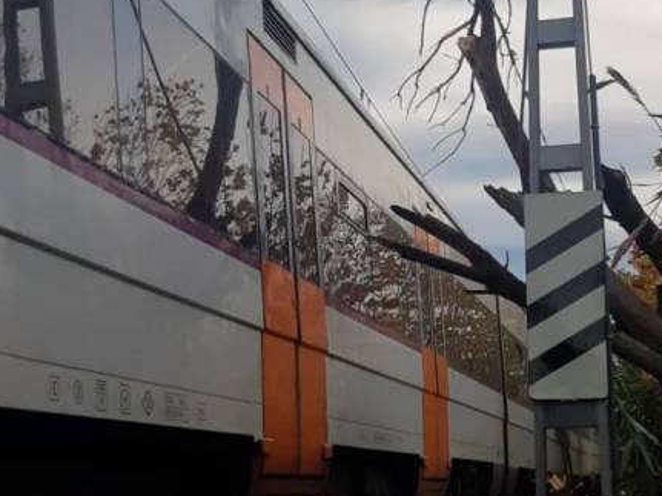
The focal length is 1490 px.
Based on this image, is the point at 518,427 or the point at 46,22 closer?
the point at 46,22

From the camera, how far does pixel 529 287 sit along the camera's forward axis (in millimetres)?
5337

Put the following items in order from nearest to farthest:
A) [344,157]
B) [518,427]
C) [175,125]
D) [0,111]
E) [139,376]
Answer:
[0,111] → [139,376] → [175,125] → [344,157] → [518,427]

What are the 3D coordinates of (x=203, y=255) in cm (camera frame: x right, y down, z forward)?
(-50, 3, 589)

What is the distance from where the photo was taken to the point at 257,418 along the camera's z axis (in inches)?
252

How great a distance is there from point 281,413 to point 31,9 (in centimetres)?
272

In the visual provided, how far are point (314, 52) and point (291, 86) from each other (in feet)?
2.51

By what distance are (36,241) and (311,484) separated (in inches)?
131

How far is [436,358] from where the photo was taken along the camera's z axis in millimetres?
11481

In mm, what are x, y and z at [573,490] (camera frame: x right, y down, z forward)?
(1113, 1114, 6868)

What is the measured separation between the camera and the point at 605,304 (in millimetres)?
5301

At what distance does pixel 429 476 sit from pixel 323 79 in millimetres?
3148

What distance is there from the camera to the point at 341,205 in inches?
356

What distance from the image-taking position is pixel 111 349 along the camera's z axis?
482 centimetres

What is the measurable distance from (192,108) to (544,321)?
176 centimetres

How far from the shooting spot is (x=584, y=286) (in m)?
5.34

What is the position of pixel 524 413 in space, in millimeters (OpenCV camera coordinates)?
(2047, 1756, 15830)

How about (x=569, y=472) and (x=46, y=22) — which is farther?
(x=569, y=472)

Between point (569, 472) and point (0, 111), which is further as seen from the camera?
point (569, 472)

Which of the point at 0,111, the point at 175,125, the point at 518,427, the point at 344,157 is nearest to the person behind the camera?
the point at 0,111

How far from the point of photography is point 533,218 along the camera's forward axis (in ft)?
17.6

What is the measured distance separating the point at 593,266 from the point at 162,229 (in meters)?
1.57

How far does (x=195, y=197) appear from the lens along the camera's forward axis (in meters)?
6.02
